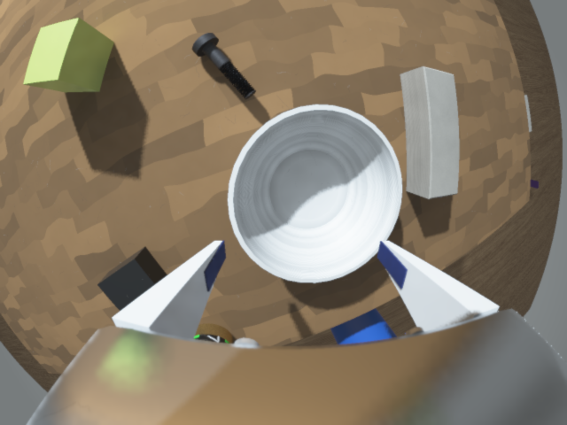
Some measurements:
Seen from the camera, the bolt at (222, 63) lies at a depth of 12.7 cm.
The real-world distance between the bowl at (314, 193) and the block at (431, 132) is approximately 10.4 cm.
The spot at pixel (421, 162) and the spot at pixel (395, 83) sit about 7.2 cm from each other.
